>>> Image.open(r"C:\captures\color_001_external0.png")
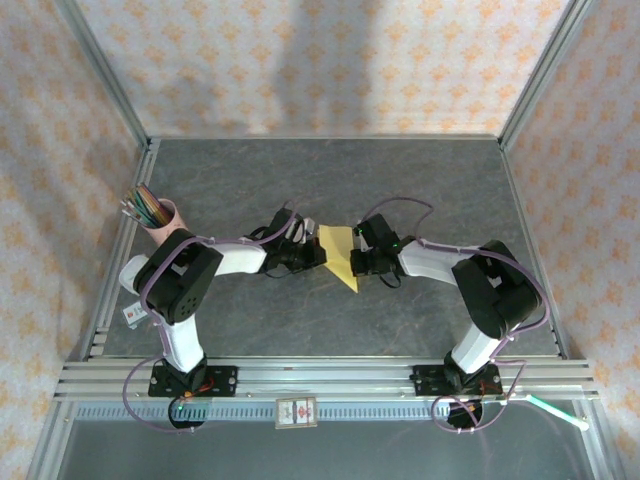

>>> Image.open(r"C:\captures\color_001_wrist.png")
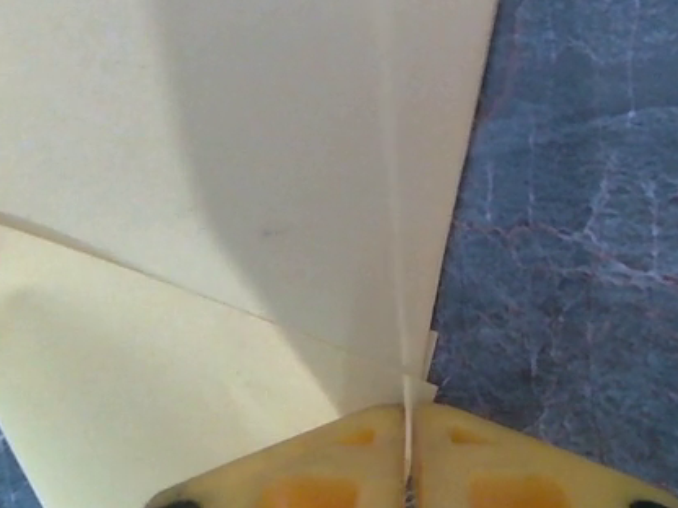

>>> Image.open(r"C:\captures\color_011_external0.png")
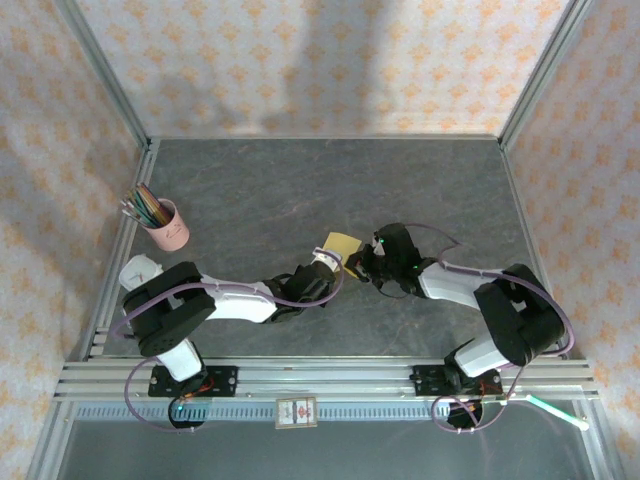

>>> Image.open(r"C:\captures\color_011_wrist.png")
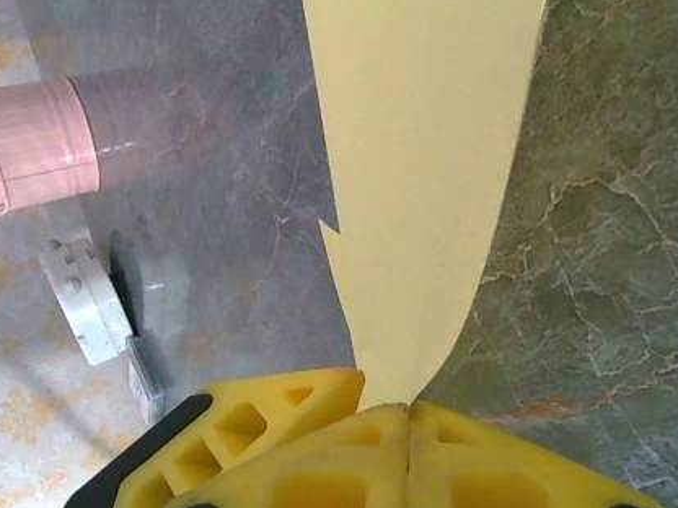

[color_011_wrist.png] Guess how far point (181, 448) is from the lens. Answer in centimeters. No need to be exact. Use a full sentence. Along the camera's viewing axis, point (181, 448) is 15 cm out.
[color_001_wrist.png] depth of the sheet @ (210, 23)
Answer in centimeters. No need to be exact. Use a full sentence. Looking through the camera, the sheet @ (210, 23) is about 10 cm away.
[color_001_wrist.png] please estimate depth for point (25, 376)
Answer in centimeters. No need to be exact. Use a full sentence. The distance between the lens and point (25, 376) is 12 cm.
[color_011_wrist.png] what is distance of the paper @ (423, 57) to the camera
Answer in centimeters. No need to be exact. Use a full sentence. The paper @ (423, 57) sits 14 cm from the camera.
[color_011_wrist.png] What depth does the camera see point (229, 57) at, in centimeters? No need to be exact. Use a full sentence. Point (229, 57) appears at a camera distance of 23 cm.
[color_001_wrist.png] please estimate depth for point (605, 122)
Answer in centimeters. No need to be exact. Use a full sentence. The z-distance from the camera to point (605, 122) is 8 cm.
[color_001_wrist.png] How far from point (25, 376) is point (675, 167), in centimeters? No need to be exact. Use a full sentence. Measured point to point, point (675, 167) and point (25, 376) are 11 cm apart.
